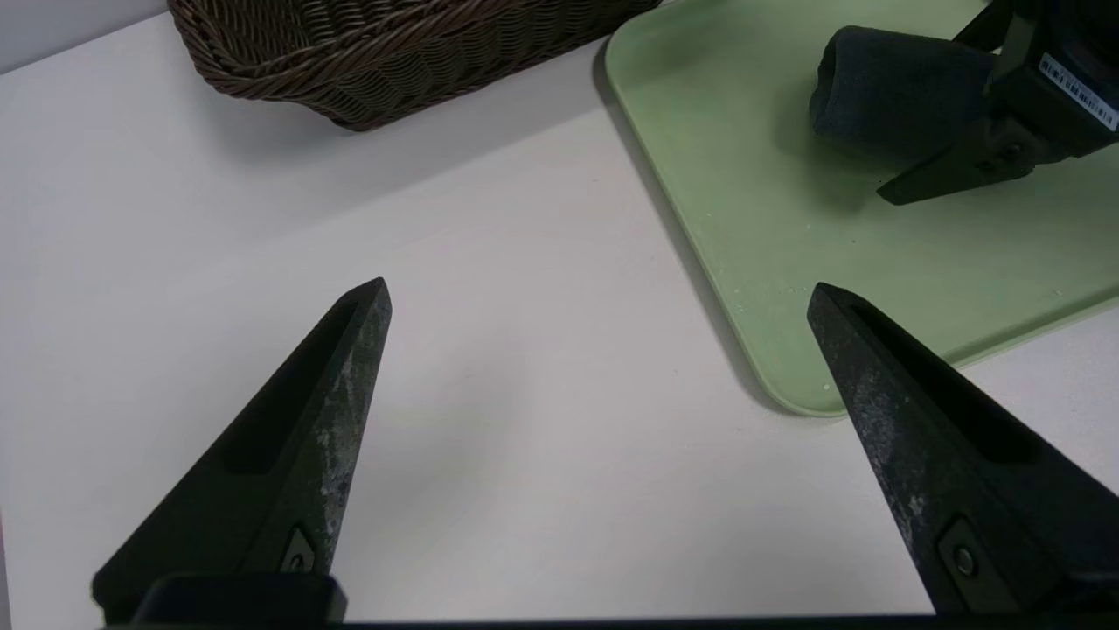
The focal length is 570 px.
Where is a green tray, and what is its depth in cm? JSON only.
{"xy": [984, 263], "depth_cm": 30.4}
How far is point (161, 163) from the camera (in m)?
0.38
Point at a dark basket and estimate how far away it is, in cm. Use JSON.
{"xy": [367, 59], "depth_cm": 26.5}
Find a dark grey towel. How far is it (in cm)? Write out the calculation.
Location: (895, 103)
Opposite edges: (884, 157), (915, 36)
Apparent size = √((915 - 884)² + (157 - 36)²) = 125 px
True size ≈ 6.4 cm
Depth = focal length × true size / apparent size = 570 × 6.4 / 125 = 29.2 cm
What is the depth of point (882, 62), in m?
0.29
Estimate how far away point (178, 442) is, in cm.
32.4
